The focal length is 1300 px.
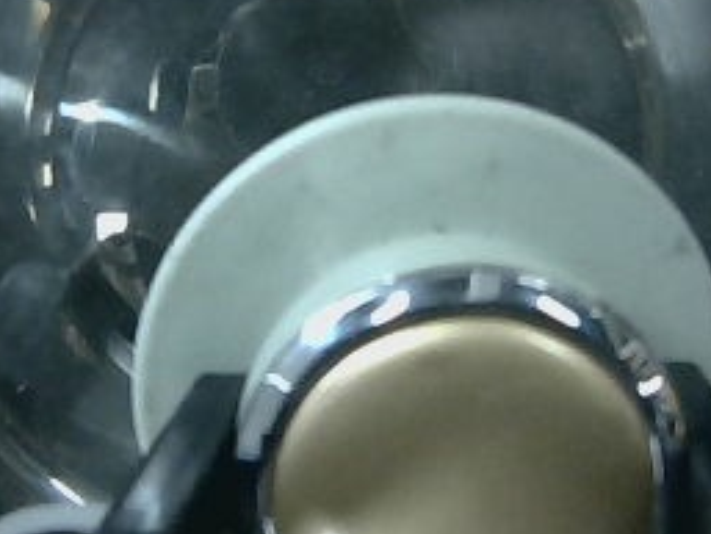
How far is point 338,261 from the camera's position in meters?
0.149

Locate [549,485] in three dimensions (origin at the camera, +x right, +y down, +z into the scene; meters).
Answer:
(0.020, 0.022, 0.134)

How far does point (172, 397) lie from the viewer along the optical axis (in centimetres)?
15.7

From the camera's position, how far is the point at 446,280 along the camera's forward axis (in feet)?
0.446

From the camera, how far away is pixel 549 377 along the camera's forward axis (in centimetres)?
13.2

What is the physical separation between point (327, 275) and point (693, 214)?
0.286 feet

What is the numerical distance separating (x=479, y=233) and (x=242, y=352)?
0.103 feet

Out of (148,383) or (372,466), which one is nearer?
(372,466)

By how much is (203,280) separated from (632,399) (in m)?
0.051

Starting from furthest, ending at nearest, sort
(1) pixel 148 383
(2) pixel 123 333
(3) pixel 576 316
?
(2) pixel 123 333, (1) pixel 148 383, (3) pixel 576 316

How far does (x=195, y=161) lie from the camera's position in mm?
203

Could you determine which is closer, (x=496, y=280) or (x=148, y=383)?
(x=496, y=280)

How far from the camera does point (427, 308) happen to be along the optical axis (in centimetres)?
13.3

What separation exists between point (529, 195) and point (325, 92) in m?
0.060

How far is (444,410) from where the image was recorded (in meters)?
0.133

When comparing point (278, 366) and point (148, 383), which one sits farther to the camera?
point (148, 383)

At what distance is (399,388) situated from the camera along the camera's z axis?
0.133 metres

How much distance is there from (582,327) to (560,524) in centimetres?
2.0

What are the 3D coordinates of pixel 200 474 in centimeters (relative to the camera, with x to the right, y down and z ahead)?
(-1.5, 2.0, 12.8)

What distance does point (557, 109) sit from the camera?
206mm

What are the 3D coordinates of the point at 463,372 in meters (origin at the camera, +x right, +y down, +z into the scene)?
(0.011, 0.010, 0.132)

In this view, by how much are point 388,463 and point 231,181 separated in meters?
0.039

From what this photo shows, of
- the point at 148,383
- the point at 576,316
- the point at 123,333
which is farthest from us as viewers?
the point at 123,333
